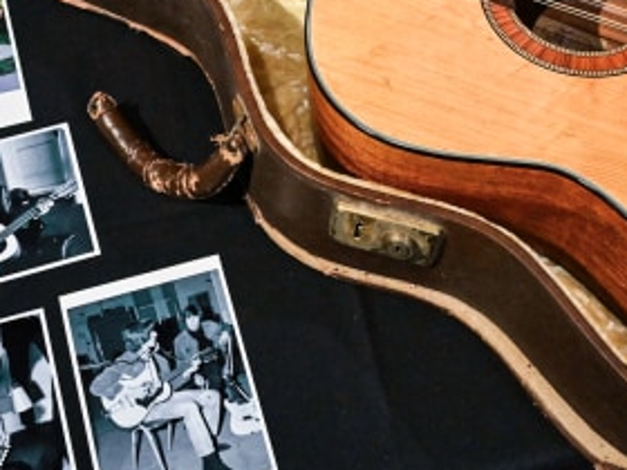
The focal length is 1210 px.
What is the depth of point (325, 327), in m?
0.817
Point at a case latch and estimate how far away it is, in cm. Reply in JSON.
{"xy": [386, 231], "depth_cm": 75.8}
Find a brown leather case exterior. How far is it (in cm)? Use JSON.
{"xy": [305, 195], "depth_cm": 76.9}
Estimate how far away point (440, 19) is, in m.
0.762
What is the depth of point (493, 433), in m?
0.781
